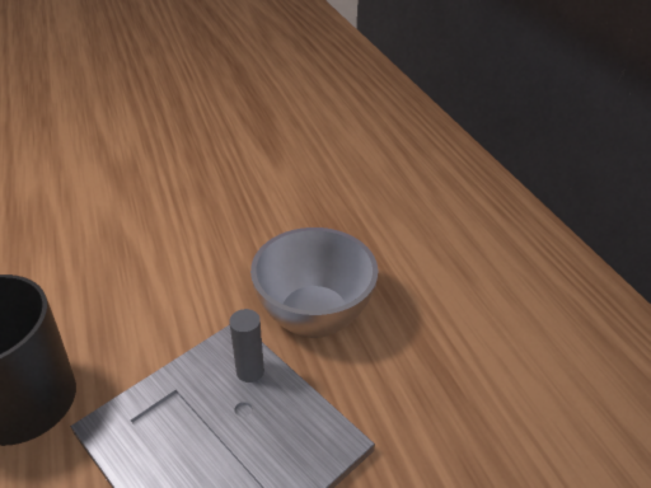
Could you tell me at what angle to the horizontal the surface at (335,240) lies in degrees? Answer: 81 deg.
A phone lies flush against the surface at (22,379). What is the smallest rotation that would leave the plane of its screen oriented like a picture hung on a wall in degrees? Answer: 2 deg.
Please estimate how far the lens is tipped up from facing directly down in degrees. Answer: 49 deg.
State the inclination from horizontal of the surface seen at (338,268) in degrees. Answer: 63 deg.
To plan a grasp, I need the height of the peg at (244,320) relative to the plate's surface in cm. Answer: 5.2 centimetres.
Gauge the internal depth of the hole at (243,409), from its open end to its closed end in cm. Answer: 0.4 centimetres.
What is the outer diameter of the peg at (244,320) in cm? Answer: 1.9 centimetres.
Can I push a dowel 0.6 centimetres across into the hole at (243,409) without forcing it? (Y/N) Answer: Y.
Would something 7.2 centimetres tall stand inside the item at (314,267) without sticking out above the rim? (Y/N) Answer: N.
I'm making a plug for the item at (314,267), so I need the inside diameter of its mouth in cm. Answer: 8.4 centimetres.
